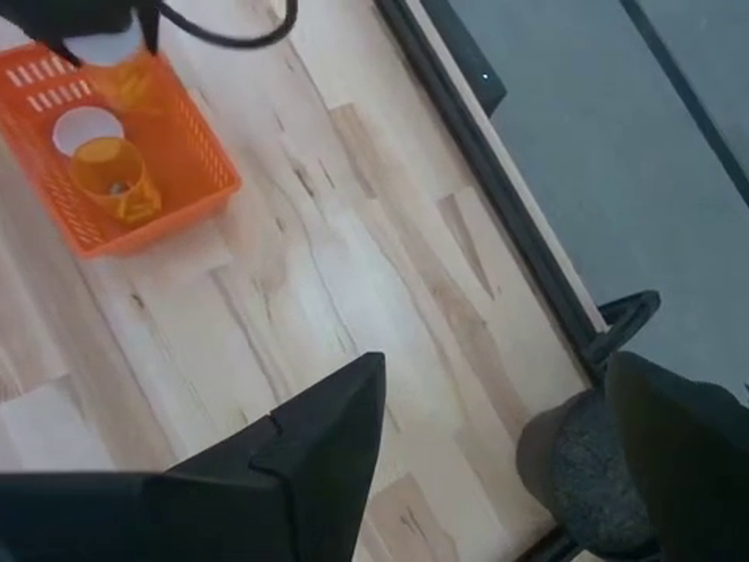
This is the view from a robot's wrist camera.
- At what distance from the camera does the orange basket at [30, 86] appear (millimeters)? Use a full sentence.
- From the lens, the orange basket is about 356 millimetres away.
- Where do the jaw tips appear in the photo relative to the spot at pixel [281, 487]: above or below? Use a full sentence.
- The jaw tips appear above the spot at pixel [281, 487] in the photo.
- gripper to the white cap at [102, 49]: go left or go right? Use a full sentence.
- In the photo, the white cap at [102, 49] is found to the left of the gripper.
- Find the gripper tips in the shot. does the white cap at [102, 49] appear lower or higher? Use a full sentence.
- The white cap at [102, 49] is higher in the shot.
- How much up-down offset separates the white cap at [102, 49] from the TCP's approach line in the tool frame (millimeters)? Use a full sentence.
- In the gripper frame, the vertical correction needed to align with the white cap at [102, 49] is 83 millimetres up.
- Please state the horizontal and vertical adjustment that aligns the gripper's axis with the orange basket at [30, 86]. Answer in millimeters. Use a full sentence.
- The sideways and vertical offset from the gripper's axis to the orange basket at [30, 86] is 310 millimetres left and 62 millimetres up.
